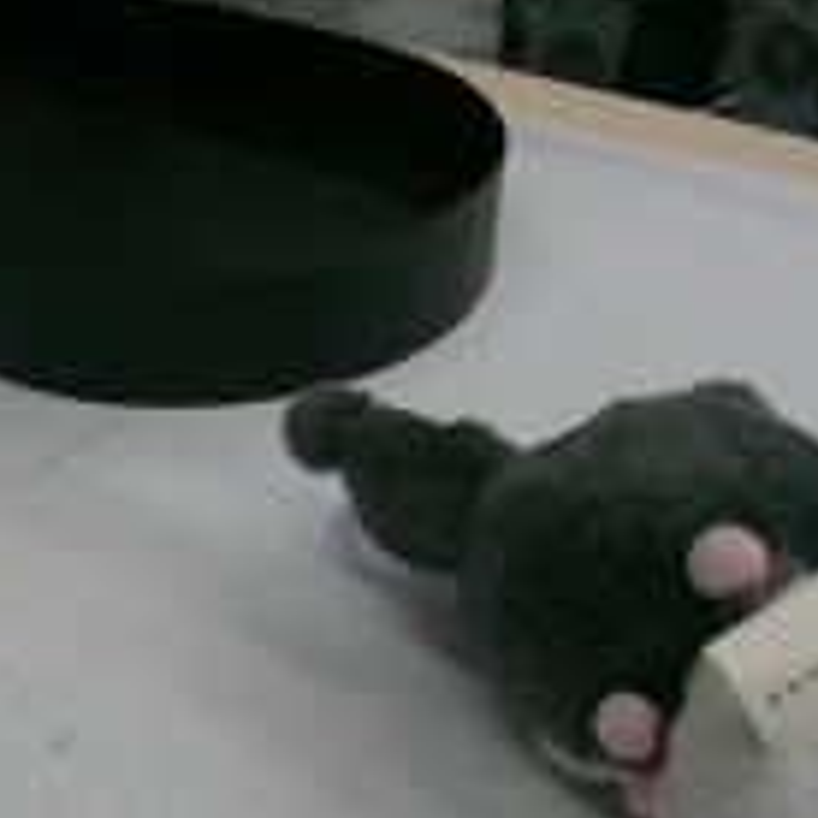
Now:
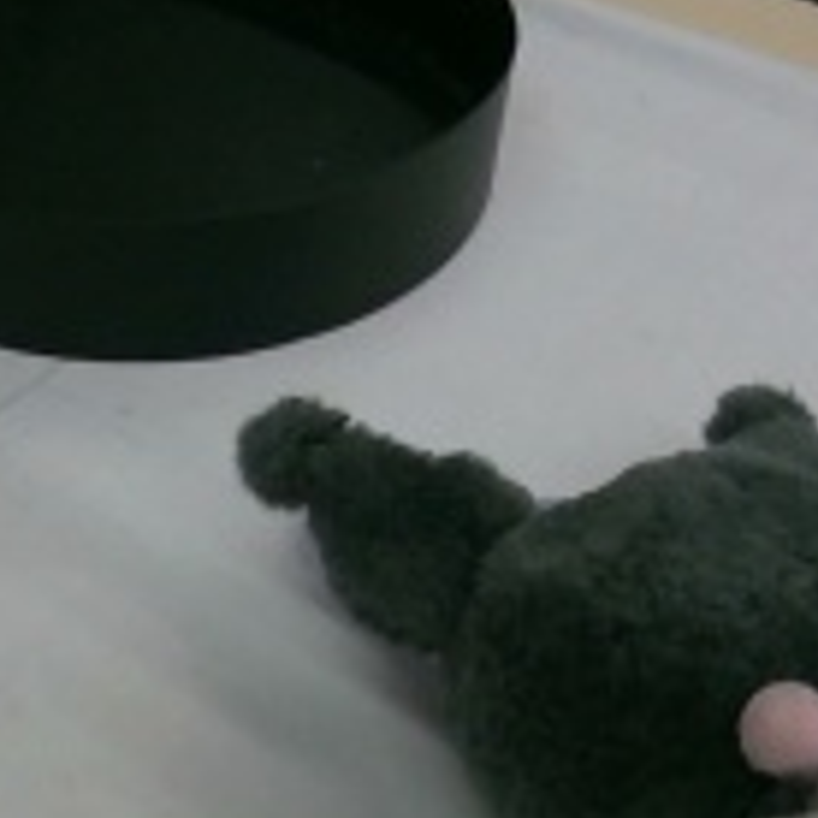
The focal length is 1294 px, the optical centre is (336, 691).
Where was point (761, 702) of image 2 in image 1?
[704, 539]
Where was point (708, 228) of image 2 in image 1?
[681, 290]
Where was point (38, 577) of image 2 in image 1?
[118, 564]
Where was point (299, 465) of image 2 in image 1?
[333, 429]
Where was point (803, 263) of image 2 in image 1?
[764, 313]
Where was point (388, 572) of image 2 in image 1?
[407, 502]
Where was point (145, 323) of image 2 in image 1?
[203, 371]
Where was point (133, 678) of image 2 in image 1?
[200, 633]
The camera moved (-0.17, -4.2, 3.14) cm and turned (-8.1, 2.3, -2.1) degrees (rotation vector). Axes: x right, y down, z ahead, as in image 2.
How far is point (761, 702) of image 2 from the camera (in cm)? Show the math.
Same point in image 1: (704, 539)
Lens distortion: small
With the camera's turn undone = (704, 539) rotated by (8.1, -2.3, 2.1) degrees = (666, 365)
Shift in y = 365 - 702 = -337 px
Pixels from centre = 365 - 691 = -326 px
Depth = (focal length · move down - pixels from centre · move ahead) / shift = (1294 · (-4.2) - (-326) · 3.14) / (-337) = (-5434.8 - (-1023.64)) / (-337) = -4411.16 / (-337) = 13.1 cm
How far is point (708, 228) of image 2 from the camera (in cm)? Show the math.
Same point in image 1: (681, 290)
Lens distortion: small
With the camera's turn undone = (681, 290) rotated by (8.1, -2.3, 2.1) degrees = (662, 97)
Shift in y = 97 - 228 = -131 px
Pixels from centre = 97 - 691 = -594 px
Depth = (focal length · move down - pixels from centre · move ahead) / shift = (1294 · (-4.2) - (-594) · 3.14) / (-131) = (-5434.8 - (-1865.16)) / (-131) = -3569.64 / (-131) = 27.2 cm
